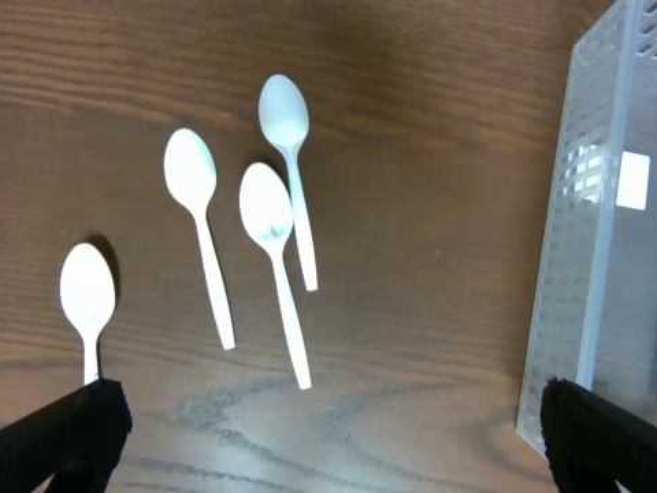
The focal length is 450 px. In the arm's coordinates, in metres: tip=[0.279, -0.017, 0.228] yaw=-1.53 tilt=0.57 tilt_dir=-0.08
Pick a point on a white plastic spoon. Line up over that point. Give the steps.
White plastic spoon: at (285, 122)
Where the gripper would land: (301, 325)
Error right in the image ≈ -0.016 m
Error up in the image ≈ 0.153 m
Image right, in the arm's axes = (cos(yaw), sin(yaw)) = (cos(-1.53), sin(-1.53)) = (0.041, -0.999)
Image up, in the arm's axes = (-sin(yaw), cos(yaw)) = (0.999, 0.041)
Move = error right · image right + error up · image up = -0.016 · (0.041, -0.999) + 0.153 · (0.999, 0.041) = (0.152, 0.022) m
Target = tip + move = (0.279, -0.017) + (0.152, 0.022) = (0.431, 0.005) m
Length of the move = √(0.152² + 0.022²) = 0.154 m
Lined up to begin with (within 0.02 m)? 0.154 ≥ 0.02, so no
